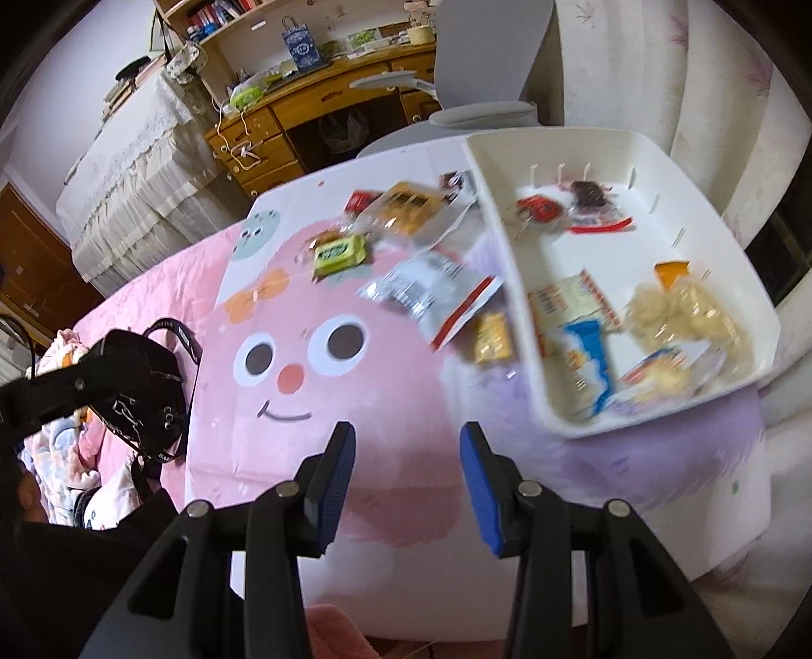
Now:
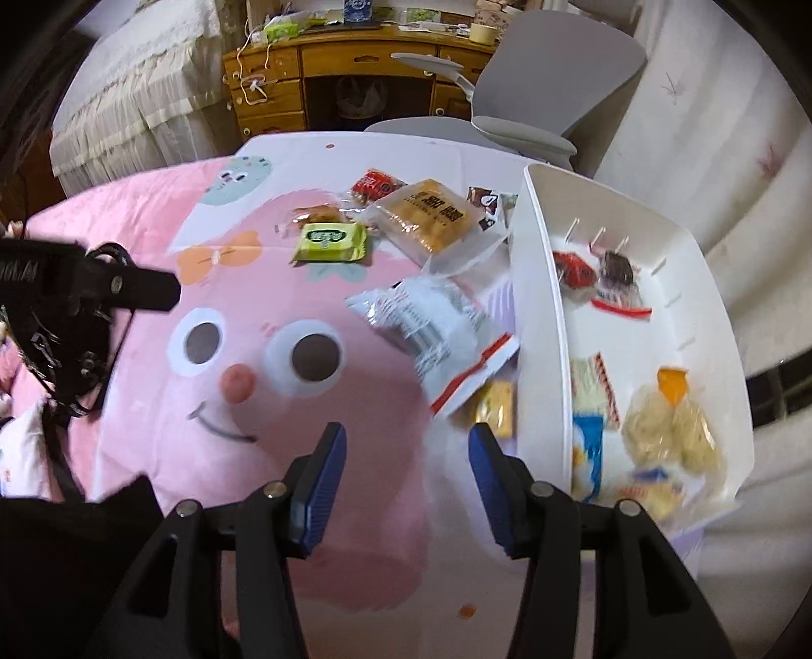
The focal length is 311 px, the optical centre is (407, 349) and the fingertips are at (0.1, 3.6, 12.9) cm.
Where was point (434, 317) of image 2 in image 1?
[417, 278]
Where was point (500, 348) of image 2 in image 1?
[485, 288]
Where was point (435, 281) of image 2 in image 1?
[419, 255]
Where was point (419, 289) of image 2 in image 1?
[405, 263]
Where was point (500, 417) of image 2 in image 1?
[499, 343]
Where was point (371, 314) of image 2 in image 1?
[373, 295]
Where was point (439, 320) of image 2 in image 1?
[421, 278]
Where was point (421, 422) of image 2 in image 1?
[436, 365]
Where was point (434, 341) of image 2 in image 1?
[420, 294]
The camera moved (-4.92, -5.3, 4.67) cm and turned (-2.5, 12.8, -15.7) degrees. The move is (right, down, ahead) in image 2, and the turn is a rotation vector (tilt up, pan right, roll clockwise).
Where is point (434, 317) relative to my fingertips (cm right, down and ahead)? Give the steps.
Same point in image 1: (417, 278)
Lens distortion: small
Corrected for the turn = (417, 278) rotated by (2.5, -12.8, 15.7) degrees = (369, 259)
Parallax in x = 369 - 434 = -65 px
Pixels from centre = 369 - 407 = -38 px
Depth = (focal length * move right - pixels from centre * move ahead) / parallax = (311 * (-4.92) - (-38) * 4.67) / (-65) = (-1530.12 - (-177.46)) / (-65) = -1352.66 / (-65) = 20.8 cm
Right of the camera = (x - centre x) * depth / focal length = (434 - 407) * 20.8 / 311 = 1.8 cm
Down from the camera = (y - centre y) * depth / focal length = (317 - 349) * 20.8 / 311 = -2.1 cm
Offset = (right, down, depth) - fingertips = (1.8, -2.1, 20.8) - (0.1, 3.6, 12.9) = (1.7, -5.7, 7.9) cm
If I closed now, would that point be between the fingertips? no
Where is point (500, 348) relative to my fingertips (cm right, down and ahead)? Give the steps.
Same point in image 1: (485, 288)
Lens distortion: small
Corrected for the turn = (485, 288) rotated by (2.5, -12.8, 15.7) degrees = (430, 290)
Parallax in x = 430 - 500 = -70 px
Pixels from centre = 430 - 407 = 23 px
Depth = (focal length * move right - pixels from centre * move ahead) / parallax = (311 * (-4.92) - 23 * 4.67) / (-70) = (-1530.12 - 107.41) / (-70) = -1637.53 / (-70) = 23.4 cm
Right of the camera ~ 7.3 cm
Down from the camera ~ -0.1 cm
Offset = (right, down, depth) - fingertips = (7.3, -0.1, 23.4) - (0.1, 3.6, 12.9) = (7.2, -3.7, 10.5) cm
If I closed now, would that point be between the fingertips? no
